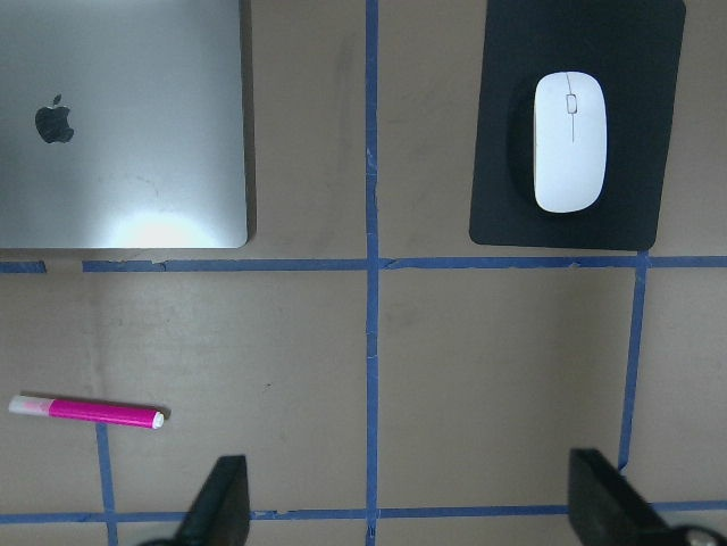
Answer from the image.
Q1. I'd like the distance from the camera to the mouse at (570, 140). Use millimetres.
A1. 417 mm

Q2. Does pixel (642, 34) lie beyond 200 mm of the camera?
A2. yes

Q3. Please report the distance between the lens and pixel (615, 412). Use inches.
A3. 19.3 in

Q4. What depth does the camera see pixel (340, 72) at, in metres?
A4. 0.430 m

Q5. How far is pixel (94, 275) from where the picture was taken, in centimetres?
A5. 45.4 cm

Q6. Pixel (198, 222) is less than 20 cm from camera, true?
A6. no

